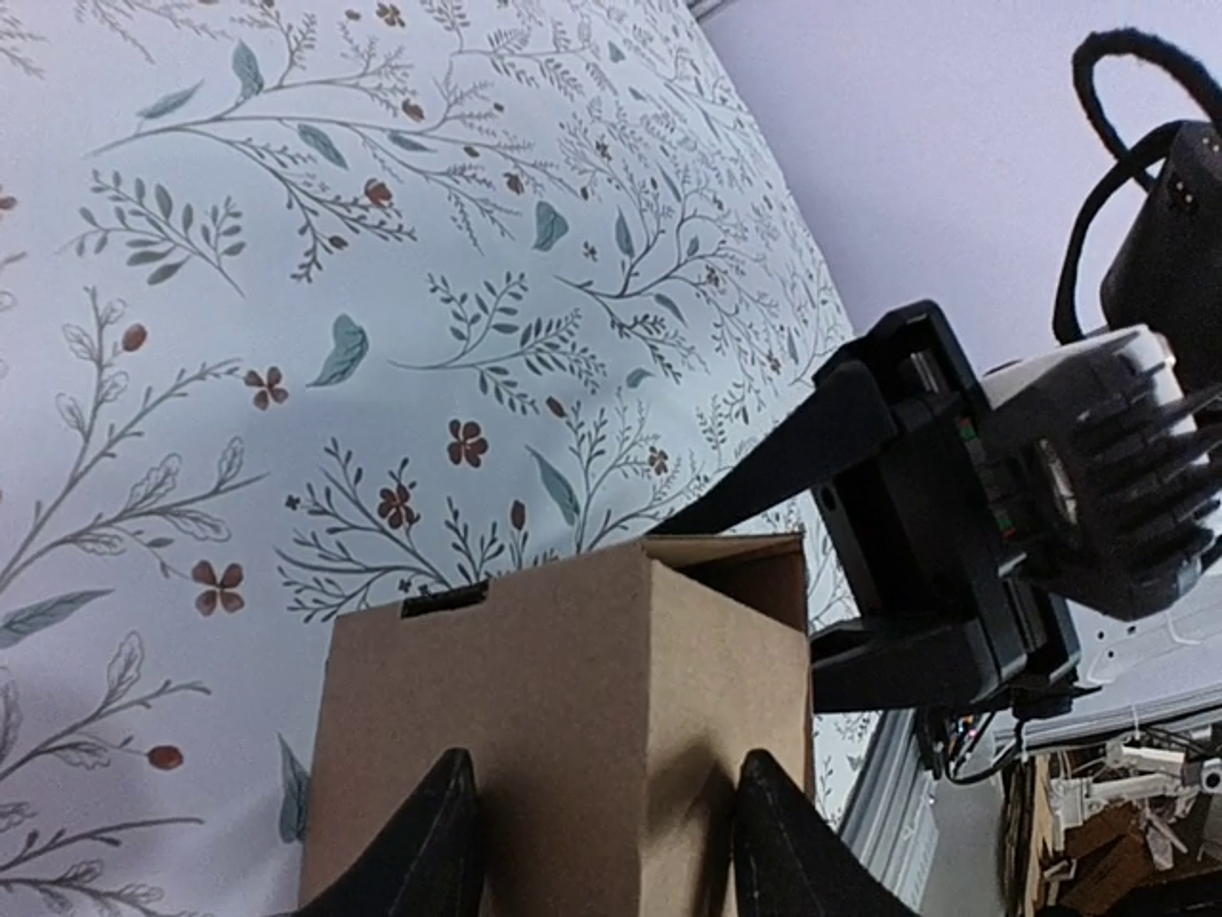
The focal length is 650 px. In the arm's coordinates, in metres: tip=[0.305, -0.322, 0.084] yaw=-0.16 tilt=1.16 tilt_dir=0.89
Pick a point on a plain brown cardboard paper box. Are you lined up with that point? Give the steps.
Plain brown cardboard paper box: at (613, 679)
Spot straight below the gripper: (607, 785)
Error right in the picture ≈ -0.009 m
Error up in the picture ≈ 0.017 m
Picture right, in the arm's axes = (cos(yaw), sin(yaw)) = (cos(-0.16), sin(-0.16)) = (0.987, -0.159)
Picture up, in the arm's axes = (-sin(yaw), cos(yaw)) = (0.159, 0.987)
Move = error right × picture right + error up × picture up = -0.009 × (0.987, -0.159) + 0.017 × (0.159, 0.987) = (-0.006, 0.018) m
New position = tip + move = (0.305, -0.322) + (-0.006, 0.018) = (0.299, -0.304) m
Distance to move = √((-0.006)² + 0.018²) = 0.019 m
Lined up (within 0.02 m)? 0.019 < 0.02, so yes
